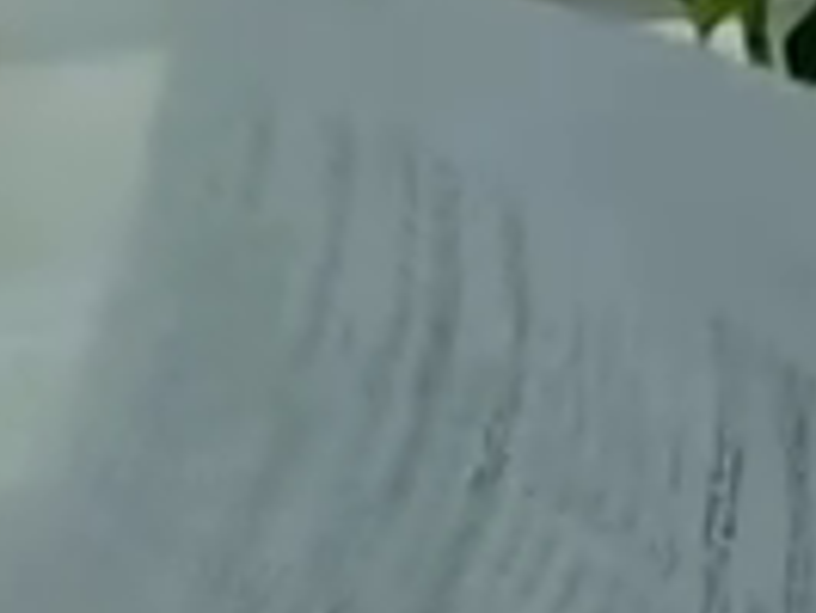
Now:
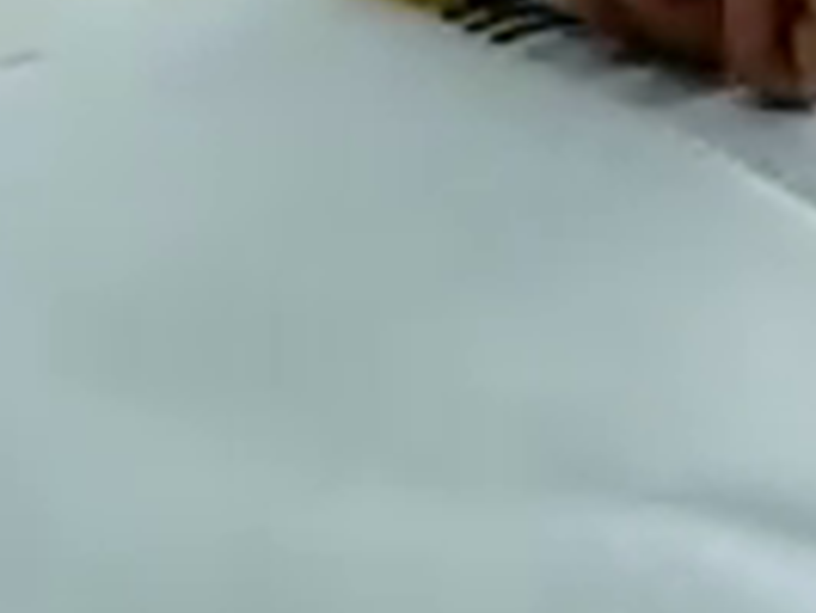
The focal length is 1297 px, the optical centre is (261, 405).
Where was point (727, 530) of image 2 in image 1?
out of view
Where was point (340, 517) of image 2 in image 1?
out of view
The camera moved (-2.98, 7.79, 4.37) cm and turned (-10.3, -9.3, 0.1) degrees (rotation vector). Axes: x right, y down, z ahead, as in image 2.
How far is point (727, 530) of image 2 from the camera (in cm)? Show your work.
Same point in image 1: out of view, so can't triangulate
Depth by eye ~ 16.8 cm
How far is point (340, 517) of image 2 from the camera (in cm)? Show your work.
Same point in image 1: out of view, so can't triangulate
Depth by eye ~ 18.1 cm
